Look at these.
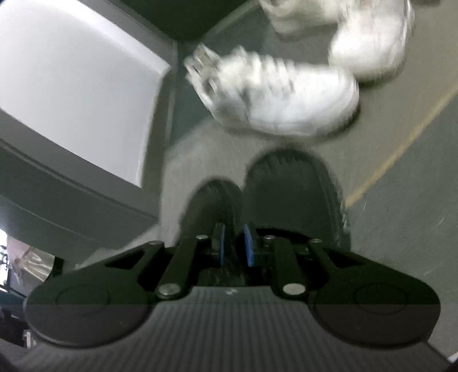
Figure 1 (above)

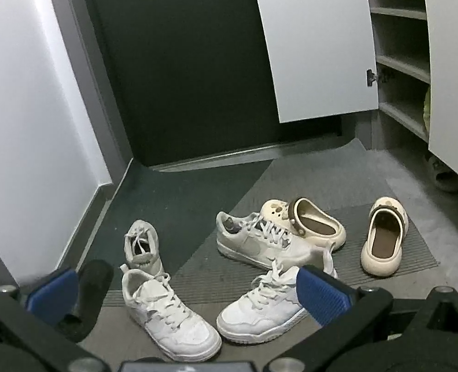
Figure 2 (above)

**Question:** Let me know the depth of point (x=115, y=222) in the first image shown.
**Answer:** Roughly 414 mm from the viewpoint.

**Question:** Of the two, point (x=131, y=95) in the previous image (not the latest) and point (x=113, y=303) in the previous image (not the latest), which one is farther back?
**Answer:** Looks like point (x=131, y=95) in the previous image (not the latest).

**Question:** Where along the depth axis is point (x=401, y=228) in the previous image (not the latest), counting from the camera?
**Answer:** The depth is 211 mm.

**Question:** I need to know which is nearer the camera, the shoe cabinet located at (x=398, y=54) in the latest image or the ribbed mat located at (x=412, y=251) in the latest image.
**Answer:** Going with the ribbed mat.

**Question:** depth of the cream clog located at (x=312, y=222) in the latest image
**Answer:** Maybe 871 mm.

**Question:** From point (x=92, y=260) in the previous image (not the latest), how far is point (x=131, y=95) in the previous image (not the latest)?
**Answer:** My estimate is 630 mm.

